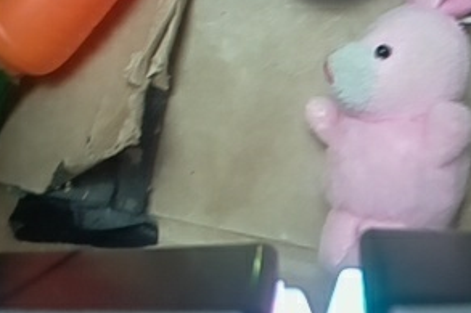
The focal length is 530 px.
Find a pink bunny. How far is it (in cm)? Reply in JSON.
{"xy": [396, 129], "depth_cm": 13.9}
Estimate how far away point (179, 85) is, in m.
0.175
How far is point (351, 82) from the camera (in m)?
0.140
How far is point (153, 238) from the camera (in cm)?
17.4
